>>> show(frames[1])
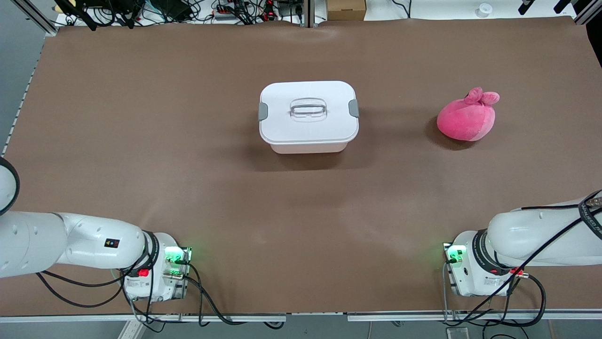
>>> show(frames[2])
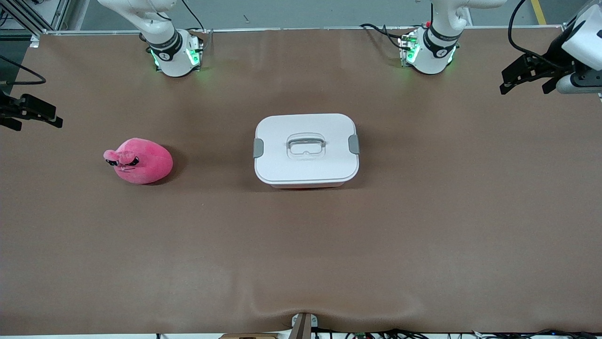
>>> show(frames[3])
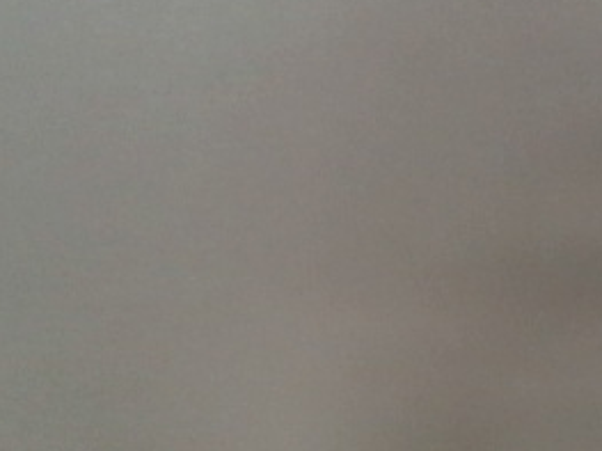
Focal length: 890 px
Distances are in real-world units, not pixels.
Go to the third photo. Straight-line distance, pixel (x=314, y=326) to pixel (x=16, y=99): 260 mm.
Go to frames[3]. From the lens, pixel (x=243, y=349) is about 666 mm away.
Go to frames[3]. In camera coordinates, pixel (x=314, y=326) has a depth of 655 mm.
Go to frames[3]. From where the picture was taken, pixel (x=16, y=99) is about 643 mm away.
